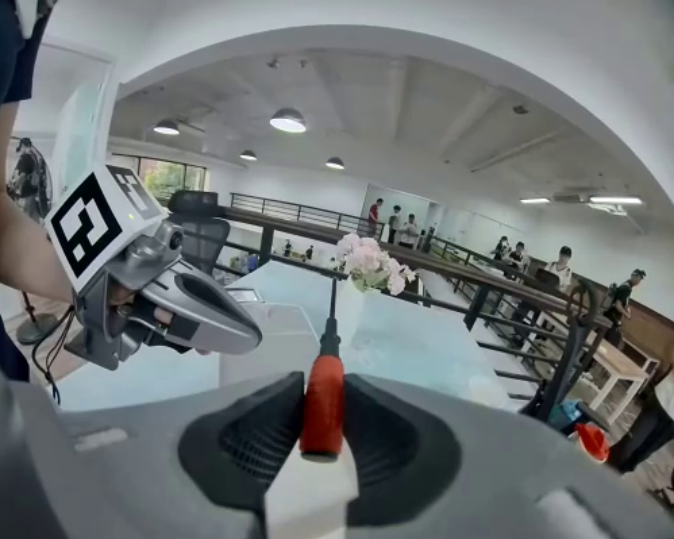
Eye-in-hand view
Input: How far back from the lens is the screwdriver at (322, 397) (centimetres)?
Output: 10.4
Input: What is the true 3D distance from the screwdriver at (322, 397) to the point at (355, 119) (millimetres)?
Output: 5224
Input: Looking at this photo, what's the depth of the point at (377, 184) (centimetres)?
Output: 525.4
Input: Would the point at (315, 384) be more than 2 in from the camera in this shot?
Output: yes
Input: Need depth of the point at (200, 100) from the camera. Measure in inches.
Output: 118.4
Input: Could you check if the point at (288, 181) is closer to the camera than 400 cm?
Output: no
